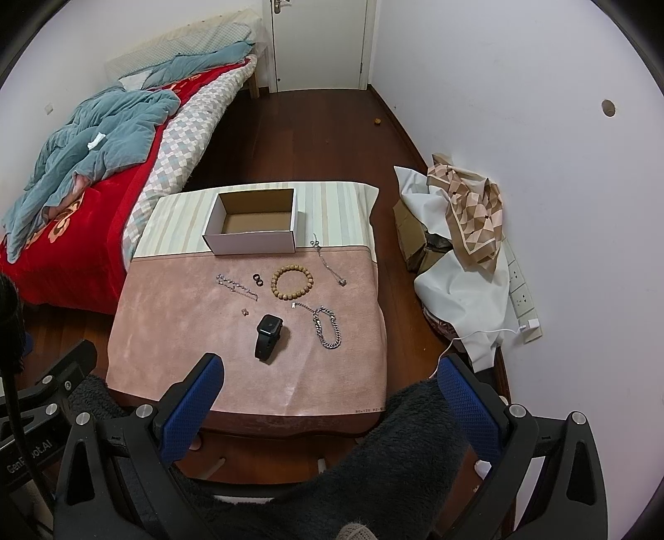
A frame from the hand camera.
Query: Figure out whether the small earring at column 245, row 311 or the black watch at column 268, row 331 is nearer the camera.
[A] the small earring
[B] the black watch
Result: B
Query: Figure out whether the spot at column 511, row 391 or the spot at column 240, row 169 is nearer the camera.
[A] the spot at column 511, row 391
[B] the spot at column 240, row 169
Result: A
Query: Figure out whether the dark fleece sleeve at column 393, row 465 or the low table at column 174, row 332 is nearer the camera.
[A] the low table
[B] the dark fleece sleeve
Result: B
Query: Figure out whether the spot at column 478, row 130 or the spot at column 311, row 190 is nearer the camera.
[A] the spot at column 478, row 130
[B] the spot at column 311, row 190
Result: B
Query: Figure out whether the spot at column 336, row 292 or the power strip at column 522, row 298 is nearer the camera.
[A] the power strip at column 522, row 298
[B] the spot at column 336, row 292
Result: B
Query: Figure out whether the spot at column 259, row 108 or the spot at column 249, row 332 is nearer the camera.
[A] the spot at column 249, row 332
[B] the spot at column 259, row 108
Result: A
